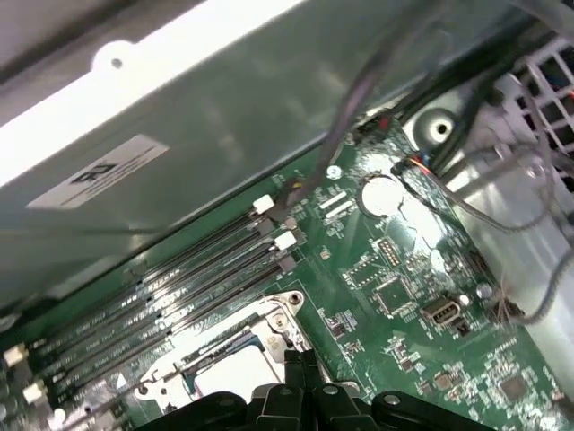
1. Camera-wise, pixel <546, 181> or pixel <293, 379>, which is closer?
Pixel <293, 379>.
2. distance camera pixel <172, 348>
18.8 cm.
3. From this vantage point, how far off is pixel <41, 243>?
10.6 cm.
